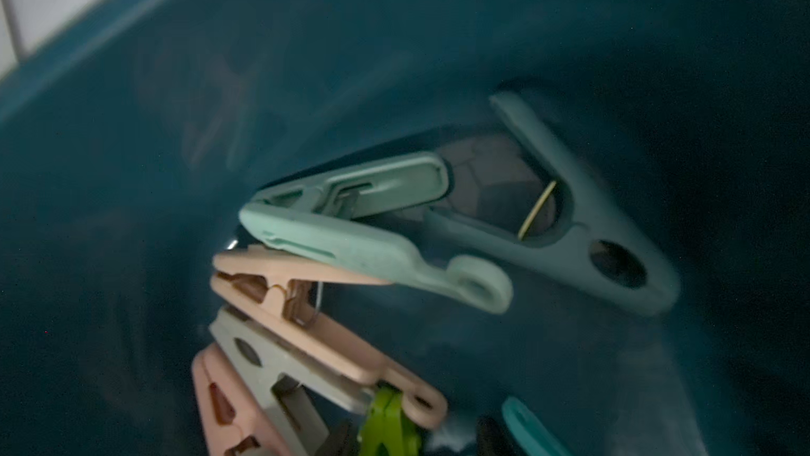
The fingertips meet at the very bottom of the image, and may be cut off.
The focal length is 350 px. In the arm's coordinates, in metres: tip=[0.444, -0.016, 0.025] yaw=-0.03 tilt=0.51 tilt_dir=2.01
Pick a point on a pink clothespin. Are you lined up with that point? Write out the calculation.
Pink clothespin: at (233, 418)
Where the gripper would land: (415, 442)
Gap right in the picture ≈ -0.055 m
Gap up in the picture ≈ 0.000 m
Picture right, in the arm's axes = (cos(yaw), sin(yaw)) = (cos(-0.03), sin(-0.03)) = (1.000, -0.030)
Picture up, in the arm's axes = (-sin(yaw), cos(yaw)) = (0.030, 1.000)
Move = gap right * picture right + gap up * picture up = -0.055 * (1.000, -0.030) + 0.000 * (0.030, 1.000) = (-0.055, 0.002) m
Target = tip + move = (0.444, -0.016) + (-0.055, 0.002) = (0.389, -0.014) m
Distance to move = sqrt((-0.055)^2 + 0.002^2) = 0.055 m
Lined up (within 0.02 m)? 0.055 >= 0.02, so no
